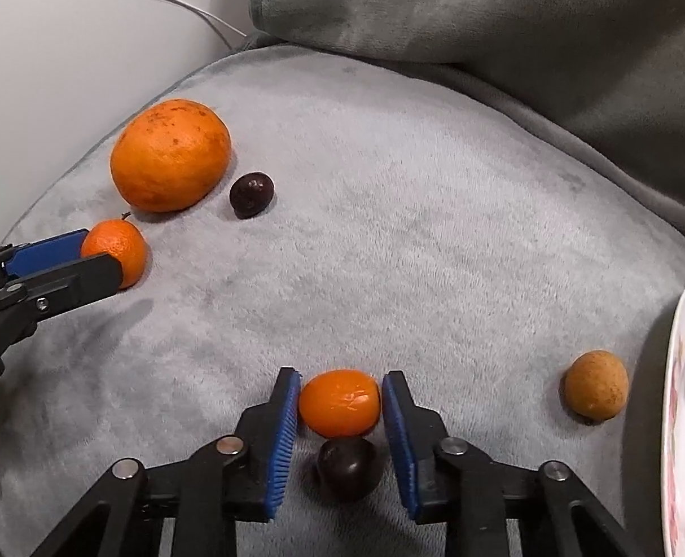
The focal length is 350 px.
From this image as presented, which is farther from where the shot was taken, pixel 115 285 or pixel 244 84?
pixel 244 84

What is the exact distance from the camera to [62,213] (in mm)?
198

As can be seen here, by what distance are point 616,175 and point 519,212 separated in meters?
0.101

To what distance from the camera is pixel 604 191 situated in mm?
167

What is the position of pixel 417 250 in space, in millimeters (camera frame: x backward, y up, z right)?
(-155, 13, 34)

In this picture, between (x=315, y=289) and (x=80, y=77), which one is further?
(x=80, y=77)

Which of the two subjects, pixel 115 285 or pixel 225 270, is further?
pixel 225 270

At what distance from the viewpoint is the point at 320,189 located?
0.589 ft

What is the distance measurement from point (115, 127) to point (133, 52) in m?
0.076

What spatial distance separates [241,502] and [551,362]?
124 millimetres

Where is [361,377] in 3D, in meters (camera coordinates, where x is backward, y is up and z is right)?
(-0.114, -0.033, 0.006)

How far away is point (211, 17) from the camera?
0.263 m

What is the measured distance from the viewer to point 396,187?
176 mm

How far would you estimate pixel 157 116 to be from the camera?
15.7 centimetres

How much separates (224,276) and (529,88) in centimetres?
23.5

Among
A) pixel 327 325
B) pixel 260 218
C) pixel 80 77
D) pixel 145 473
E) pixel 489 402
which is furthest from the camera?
pixel 80 77

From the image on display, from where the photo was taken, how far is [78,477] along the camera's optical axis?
10.4 cm

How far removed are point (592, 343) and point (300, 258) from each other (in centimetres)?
13.9

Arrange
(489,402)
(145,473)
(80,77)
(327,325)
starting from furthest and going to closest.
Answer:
1. (80,77)
2. (327,325)
3. (489,402)
4. (145,473)

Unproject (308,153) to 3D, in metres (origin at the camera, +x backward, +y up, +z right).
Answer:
(-0.196, 0.074, -0.020)

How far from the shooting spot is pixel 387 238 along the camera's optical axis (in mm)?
159

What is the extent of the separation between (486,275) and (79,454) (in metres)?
0.205

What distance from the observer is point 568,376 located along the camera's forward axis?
4.34 inches
